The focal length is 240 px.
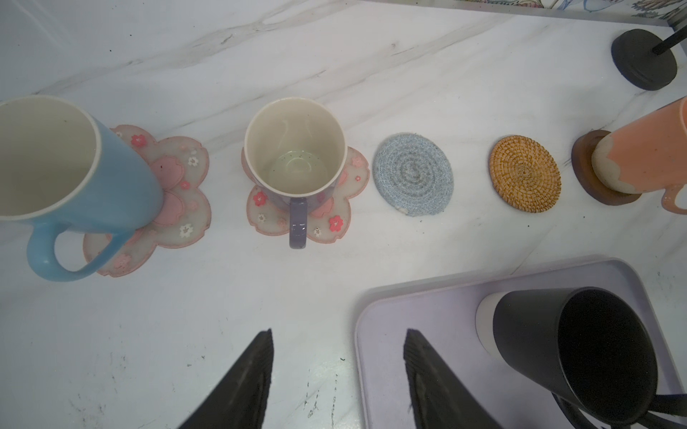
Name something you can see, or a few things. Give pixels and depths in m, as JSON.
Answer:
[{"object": "dark brown coaster", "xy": [584, 163], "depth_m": 0.348}, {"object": "grey ringed coaster", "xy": [413, 174], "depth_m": 0.308}, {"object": "light blue cup", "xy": [122, 178], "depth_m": 0.185}, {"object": "pink flower coaster", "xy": [178, 178], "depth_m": 0.269}, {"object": "purple-grey cup", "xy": [293, 148], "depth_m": 0.282}]

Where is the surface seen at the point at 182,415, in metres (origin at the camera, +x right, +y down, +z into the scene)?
(-0.144, 0.177, 0.220)

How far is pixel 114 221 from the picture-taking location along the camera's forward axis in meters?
0.200

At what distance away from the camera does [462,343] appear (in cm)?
26.9

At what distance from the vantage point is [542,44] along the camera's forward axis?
0.413 metres

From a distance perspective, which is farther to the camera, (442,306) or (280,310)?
(442,306)

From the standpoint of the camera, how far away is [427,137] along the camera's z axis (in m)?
0.332

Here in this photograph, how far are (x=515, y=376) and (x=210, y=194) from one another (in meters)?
0.390

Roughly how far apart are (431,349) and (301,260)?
201 millimetres

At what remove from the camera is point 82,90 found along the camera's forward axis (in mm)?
278

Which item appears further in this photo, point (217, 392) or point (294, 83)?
point (294, 83)

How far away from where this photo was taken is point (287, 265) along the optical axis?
264 millimetres

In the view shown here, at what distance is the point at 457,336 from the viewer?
0.885 ft

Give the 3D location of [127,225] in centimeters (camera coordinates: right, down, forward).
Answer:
(-19.2, 1.5, 21.8)

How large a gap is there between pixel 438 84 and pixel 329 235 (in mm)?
268

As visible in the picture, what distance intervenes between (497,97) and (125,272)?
52.0cm

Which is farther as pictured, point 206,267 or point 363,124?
point 363,124

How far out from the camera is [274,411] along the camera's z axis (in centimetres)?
23.0
